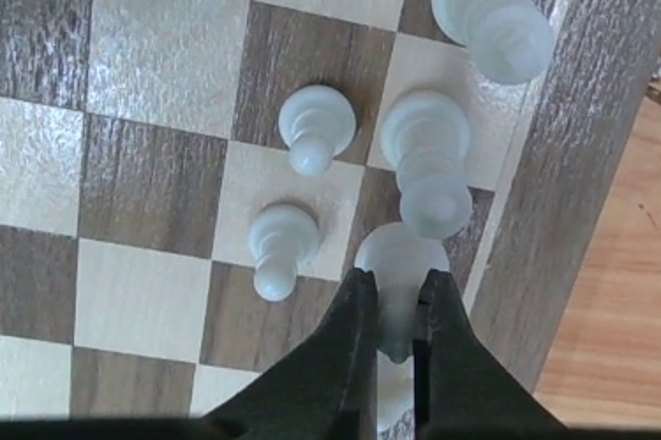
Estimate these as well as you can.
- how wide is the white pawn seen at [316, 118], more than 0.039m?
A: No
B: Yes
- A: No
